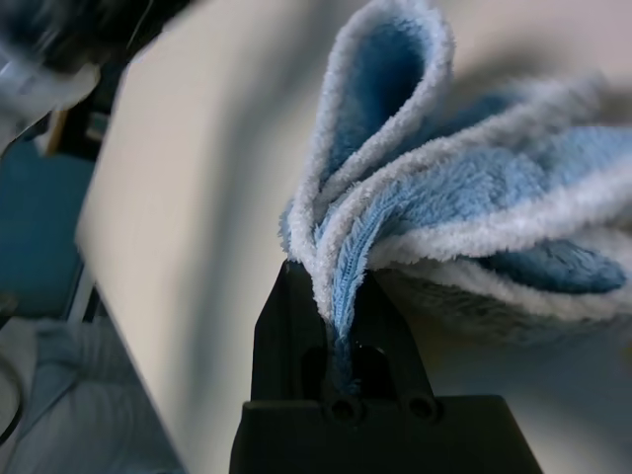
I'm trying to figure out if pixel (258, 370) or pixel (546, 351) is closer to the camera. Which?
Pixel (258, 370)

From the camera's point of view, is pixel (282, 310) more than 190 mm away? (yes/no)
No

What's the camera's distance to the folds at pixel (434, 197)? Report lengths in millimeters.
95 mm

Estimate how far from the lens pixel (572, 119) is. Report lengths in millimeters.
99 mm

